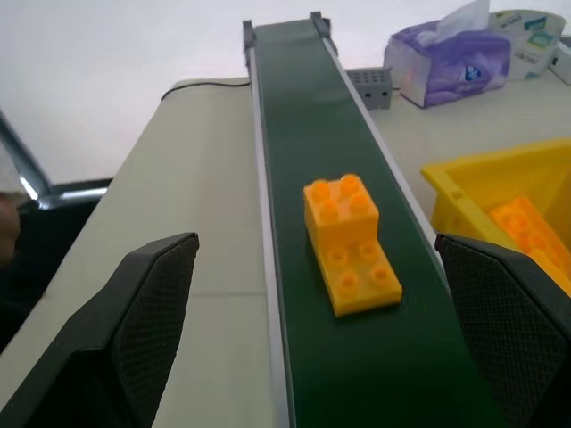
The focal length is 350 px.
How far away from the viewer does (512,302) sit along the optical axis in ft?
0.223

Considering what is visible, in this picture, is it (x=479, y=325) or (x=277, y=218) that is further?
(x=277, y=218)

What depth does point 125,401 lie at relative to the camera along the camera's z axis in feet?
0.198

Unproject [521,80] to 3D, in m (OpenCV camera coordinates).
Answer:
(0.312, -0.178, 0.460)

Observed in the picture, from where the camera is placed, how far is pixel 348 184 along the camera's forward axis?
0.156m

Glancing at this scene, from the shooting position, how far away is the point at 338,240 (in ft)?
0.502

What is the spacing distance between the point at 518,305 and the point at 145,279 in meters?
0.072

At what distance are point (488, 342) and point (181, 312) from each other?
71 millimetres

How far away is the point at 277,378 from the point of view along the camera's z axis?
0.133m

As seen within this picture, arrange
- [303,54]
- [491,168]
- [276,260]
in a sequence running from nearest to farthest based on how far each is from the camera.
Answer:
[276,260] → [491,168] → [303,54]

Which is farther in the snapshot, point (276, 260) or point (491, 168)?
point (491, 168)

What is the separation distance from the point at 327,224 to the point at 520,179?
0.180m

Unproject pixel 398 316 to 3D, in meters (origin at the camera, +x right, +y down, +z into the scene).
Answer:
(0.045, 0.041, 0.141)

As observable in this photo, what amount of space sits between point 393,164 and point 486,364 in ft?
0.529

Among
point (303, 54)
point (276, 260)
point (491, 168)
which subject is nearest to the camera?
point (276, 260)

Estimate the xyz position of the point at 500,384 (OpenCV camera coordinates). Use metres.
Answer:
(0.044, 0.035, 0.072)

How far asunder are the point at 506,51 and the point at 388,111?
0.152m

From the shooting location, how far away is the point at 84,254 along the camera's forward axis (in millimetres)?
314

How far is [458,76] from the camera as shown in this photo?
1.363 ft

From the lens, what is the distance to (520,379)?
0.066 m

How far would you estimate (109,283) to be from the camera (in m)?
0.068

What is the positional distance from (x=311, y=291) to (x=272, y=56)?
32.2 cm

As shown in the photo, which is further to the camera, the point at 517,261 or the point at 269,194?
the point at 269,194
